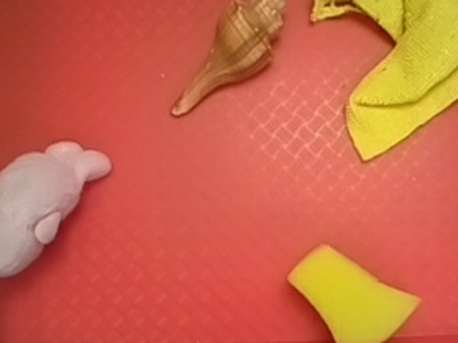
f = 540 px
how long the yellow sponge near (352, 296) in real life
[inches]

around 2.4 in

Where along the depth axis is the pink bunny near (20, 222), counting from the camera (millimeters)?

around 260 mm

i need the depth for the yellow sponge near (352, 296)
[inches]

around 10.6 in

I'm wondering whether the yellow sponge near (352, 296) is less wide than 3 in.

yes

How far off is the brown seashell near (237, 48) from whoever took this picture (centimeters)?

around 29.1 cm

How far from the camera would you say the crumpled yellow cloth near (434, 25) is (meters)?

around 0.303 m

